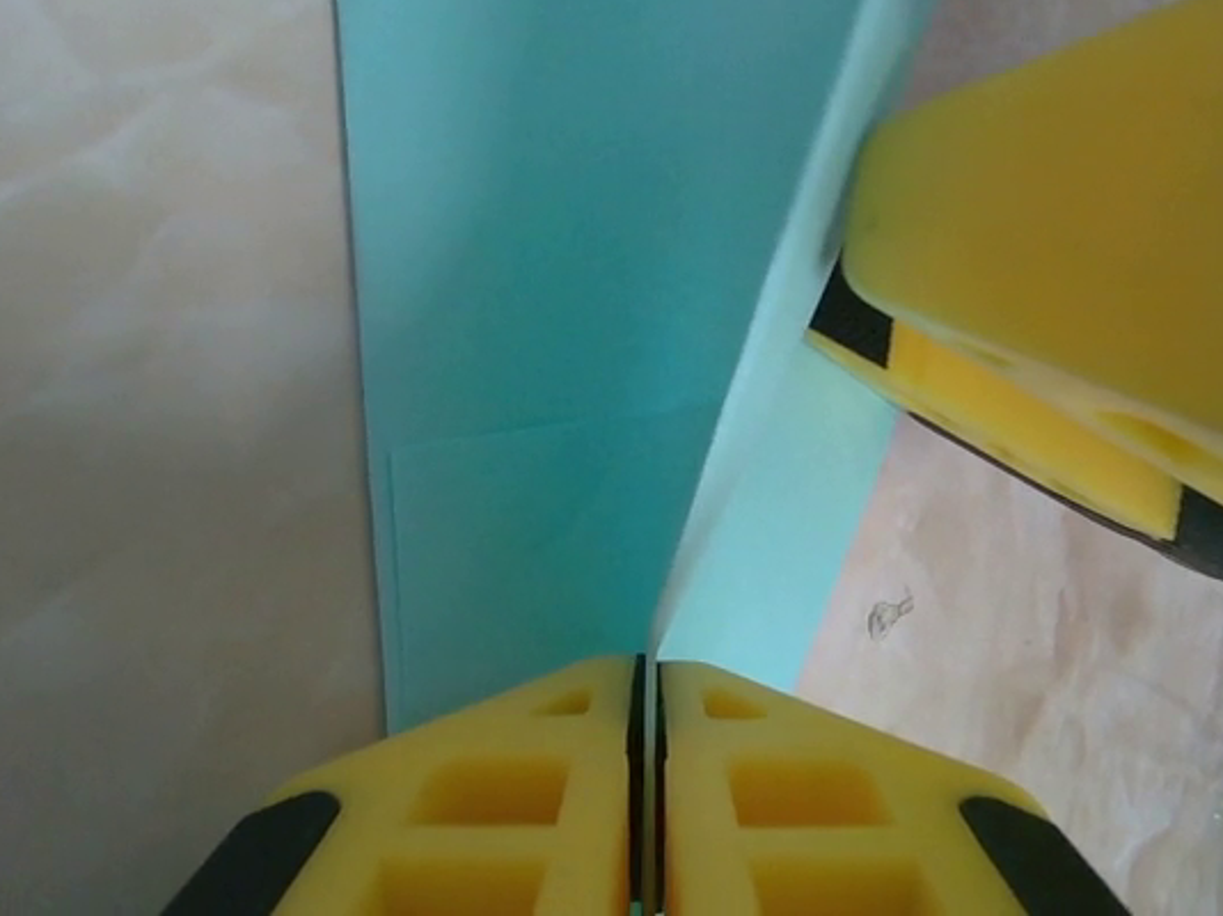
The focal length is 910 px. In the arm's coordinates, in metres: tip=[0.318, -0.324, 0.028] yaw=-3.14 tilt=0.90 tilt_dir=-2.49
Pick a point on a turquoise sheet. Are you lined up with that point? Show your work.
Turquoise sheet: pixel (598, 12)
Going straight down, the gripper lands at: (570, 676)
Offset right in the image ≈ 0.001 m
Offset up in the image ≈ 0.077 m
Image right, in the arm's axes = (cos(yaw), sin(yaw)) = (cos(-3.14), sin(-3.14)) = (-1.000, -0.002)
Image up, in the arm's axes = (-sin(yaw), cos(yaw)) = (0.002, -1.000)
Move = offset right × image right + offset up × image up = 0.001 × (-1.000, -0.002) + 0.077 × (0.002, -1.000) = (-0.001, -0.077) m
Goal = tip + move = (0.318, -0.324) + (-0.001, -0.077) = (0.317, -0.401) m
Distance to move = √((-0.001)² + (-0.077)²) = 0.077 m
Lined up (within 0.02 m)? 0.077 ≥ 0.02, so no
